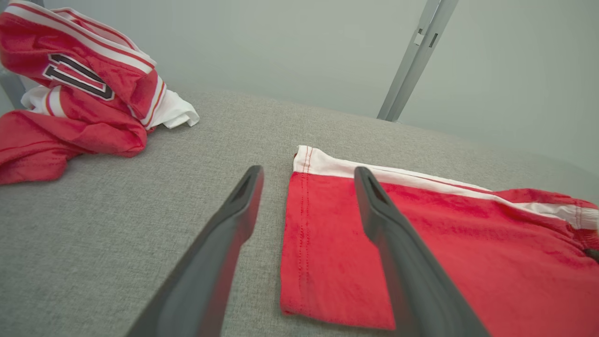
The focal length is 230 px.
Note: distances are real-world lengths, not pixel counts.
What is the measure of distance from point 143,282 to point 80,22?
0.290 m

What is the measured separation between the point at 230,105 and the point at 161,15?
0.454 metres

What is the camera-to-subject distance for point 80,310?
0.412ft

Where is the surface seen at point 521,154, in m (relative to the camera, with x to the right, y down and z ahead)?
(0.440, -0.013, 0.433)

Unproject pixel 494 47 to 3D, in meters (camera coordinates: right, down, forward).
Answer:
(0.526, -0.307, 0.589)

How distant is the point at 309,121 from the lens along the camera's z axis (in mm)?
340

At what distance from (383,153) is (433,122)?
21.82 inches

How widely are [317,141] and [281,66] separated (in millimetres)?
430

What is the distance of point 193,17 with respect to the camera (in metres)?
0.573

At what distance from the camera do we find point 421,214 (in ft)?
0.709

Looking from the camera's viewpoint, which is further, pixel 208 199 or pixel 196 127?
pixel 196 127

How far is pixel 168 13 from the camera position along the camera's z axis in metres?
0.570

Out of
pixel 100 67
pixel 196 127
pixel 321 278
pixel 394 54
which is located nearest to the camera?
pixel 321 278

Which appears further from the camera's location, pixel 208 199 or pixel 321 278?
pixel 208 199

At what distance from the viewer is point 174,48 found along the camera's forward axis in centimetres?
62.0

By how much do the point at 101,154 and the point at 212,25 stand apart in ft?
1.666

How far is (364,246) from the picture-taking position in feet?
0.611

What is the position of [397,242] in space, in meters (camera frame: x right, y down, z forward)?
(0.032, 0.026, 0.072)

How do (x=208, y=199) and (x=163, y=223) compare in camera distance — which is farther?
(x=208, y=199)

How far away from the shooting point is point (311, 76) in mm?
656

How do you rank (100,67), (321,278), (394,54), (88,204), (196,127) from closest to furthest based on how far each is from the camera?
(321,278)
(88,204)
(100,67)
(196,127)
(394,54)

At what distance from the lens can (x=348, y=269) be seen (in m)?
0.163

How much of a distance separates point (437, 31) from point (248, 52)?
0.503 m
